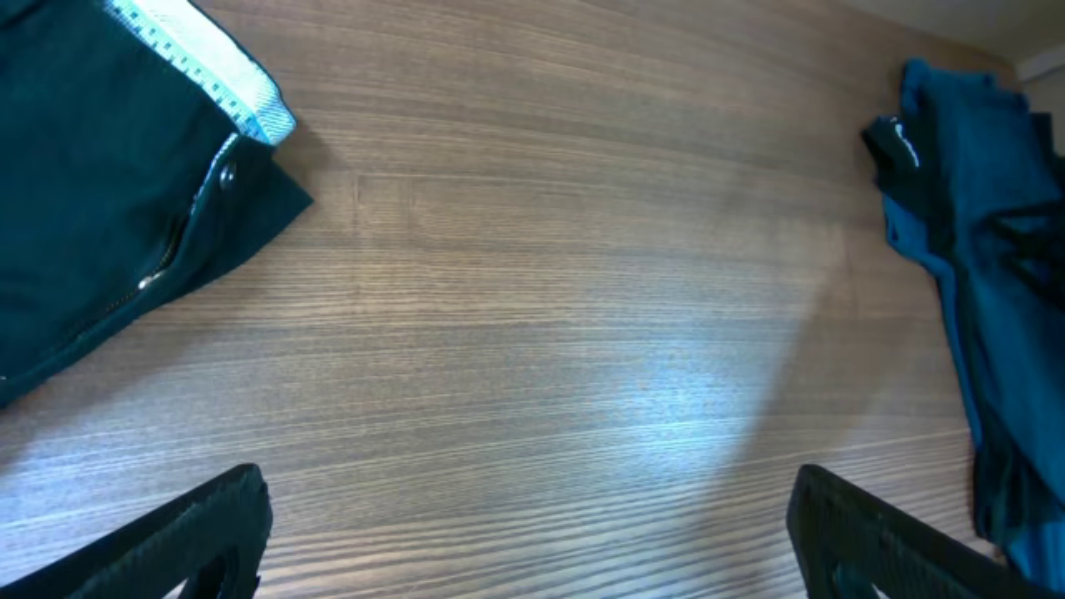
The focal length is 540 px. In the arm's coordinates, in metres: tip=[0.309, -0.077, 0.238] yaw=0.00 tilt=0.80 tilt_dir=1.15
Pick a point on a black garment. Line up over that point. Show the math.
Black garment: at (150, 197)
Where the gripper would land: (363, 457)
Error right in the image ~ -0.108 m
Error up in the image ~ 0.110 m
Image right, in the arm's axes = (cos(yaw), sin(yaw)) = (cos(0.00), sin(0.00)) = (1.000, 0.000)
Image up, in the arm's axes = (-sin(yaw), cos(yaw)) = (0.000, 1.000)
Move = error right * image right + error up * image up = -0.108 * (1.000, 0.000) + 0.110 * (0.000, 1.000) = (-0.108, 0.110) m
New position = tip + move = (0.309, -0.077) + (-0.108, 0.110) = (0.201, 0.033) m
Length of the move = sqrt((-0.108)**2 + 0.110**2) = 0.154 m
Lined up to begin with (within 0.02 m)? 0.154 >= 0.02, so no
